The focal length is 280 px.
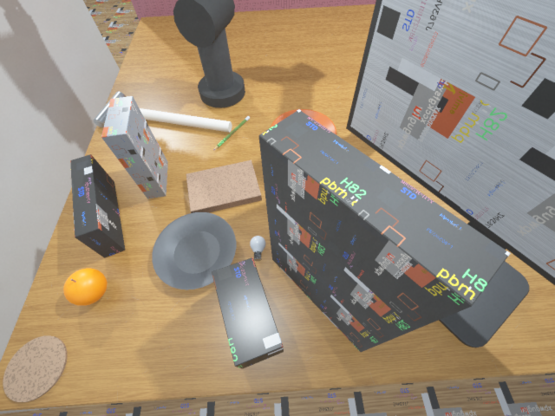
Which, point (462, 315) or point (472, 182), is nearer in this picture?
point (472, 182)

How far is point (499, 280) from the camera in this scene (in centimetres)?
47.1

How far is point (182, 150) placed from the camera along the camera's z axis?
0.661 meters

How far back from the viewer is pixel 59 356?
433 millimetres

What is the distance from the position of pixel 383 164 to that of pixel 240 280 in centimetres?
41.1

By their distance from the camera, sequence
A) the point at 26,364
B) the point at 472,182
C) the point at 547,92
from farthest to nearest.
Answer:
the point at 26,364 → the point at 472,182 → the point at 547,92

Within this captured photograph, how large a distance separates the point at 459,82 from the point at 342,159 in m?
0.189

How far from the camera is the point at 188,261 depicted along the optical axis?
1.673ft

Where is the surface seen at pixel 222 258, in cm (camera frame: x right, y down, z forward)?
(-9.9, 9.1, 50.5)

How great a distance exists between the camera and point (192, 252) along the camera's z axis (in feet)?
1.701

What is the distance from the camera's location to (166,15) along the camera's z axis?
101.4cm

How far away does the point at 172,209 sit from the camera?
575 millimetres

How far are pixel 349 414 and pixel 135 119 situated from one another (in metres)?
1.103

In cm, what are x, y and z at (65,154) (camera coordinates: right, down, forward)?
(-64.0, -16.1, 84.8)

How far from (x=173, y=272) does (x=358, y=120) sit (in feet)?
1.343

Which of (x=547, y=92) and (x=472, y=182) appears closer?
(x=547, y=92)

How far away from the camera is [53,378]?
0.417 m

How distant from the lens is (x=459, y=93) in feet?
1.034

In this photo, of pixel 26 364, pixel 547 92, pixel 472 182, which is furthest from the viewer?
pixel 26 364

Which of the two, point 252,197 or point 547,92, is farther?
point 252,197

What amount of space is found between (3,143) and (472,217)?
95.9cm

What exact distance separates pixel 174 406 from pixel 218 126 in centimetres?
97.5

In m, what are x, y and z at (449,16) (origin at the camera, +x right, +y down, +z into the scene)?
(0.173, -0.193, 0.283)
